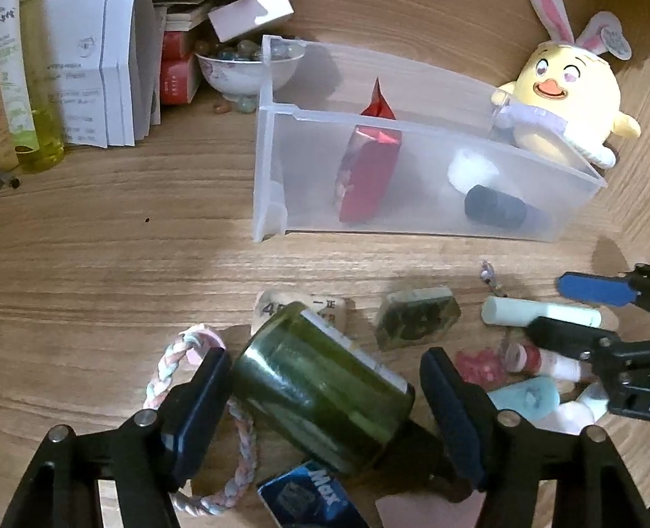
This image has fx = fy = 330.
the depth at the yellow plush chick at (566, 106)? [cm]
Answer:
26.3 cm
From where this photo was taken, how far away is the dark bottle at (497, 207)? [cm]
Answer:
19.0 cm
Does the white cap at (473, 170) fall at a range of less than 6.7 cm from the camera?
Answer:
No
